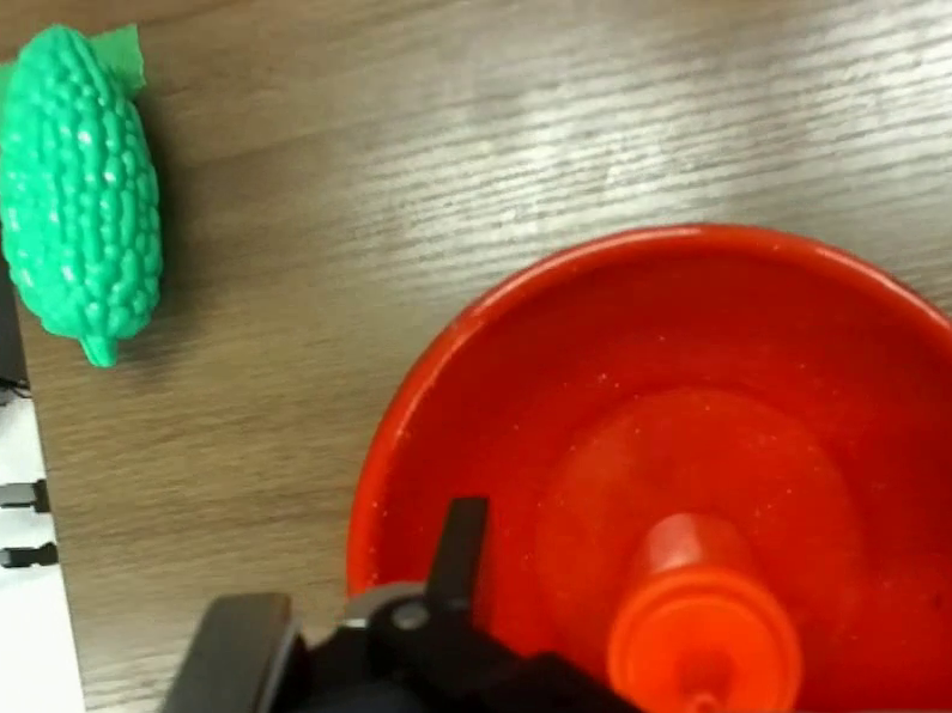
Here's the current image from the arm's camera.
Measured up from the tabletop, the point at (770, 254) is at 2.1 inches.
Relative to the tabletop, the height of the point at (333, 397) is 0.0 inches.
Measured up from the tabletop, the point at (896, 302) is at 2.1 inches.
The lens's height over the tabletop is 9.9 inches.
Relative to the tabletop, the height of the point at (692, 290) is 1.5 inches.
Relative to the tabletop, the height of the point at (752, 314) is 1.1 inches.
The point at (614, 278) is 1.9 inches above the tabletop.
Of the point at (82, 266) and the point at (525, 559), the point at (525, 559) is lower.
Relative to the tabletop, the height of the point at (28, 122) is 1.6 inches.
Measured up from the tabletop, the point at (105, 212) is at 1.3 inches.
